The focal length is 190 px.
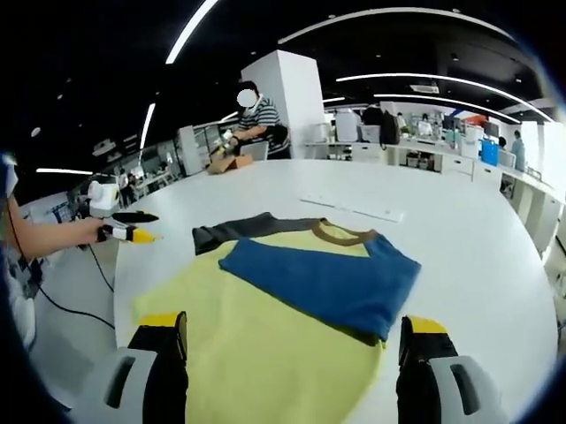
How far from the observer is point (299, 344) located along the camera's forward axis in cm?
17.1

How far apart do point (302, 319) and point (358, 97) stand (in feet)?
21.424

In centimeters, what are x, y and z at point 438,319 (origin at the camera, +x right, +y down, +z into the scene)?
(18.0, 10.9, 15.7)

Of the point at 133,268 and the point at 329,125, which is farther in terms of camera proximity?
the point at 329,125

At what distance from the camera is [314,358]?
155 millimetres

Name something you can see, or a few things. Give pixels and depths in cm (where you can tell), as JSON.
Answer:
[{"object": "dark grey sleeve", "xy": [234, 231], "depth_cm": 41.6}, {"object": "striped shirt", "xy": [256, 110]}, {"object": "brown collar", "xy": [340, 234], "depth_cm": 35.4}, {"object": "thin white strip", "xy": [354, 208], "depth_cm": 45.7}, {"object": "cable", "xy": [80, 313]}]

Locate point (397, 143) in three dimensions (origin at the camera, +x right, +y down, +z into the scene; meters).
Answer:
(1.315, -1.067, 1.867)

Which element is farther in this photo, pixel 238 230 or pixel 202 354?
pixel 238 230

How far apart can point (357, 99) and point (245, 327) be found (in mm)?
6556

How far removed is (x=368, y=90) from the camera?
14.338 feet

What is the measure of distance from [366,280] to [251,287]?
163 millimetres

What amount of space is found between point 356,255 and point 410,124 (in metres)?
6.029

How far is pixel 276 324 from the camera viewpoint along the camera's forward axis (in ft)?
0.651

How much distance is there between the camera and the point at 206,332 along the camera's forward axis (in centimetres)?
19.8

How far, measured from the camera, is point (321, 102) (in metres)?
3.059

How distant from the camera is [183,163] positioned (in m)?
4.561

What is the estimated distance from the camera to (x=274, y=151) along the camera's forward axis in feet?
5.048

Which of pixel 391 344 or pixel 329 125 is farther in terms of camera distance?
pixel 329 125
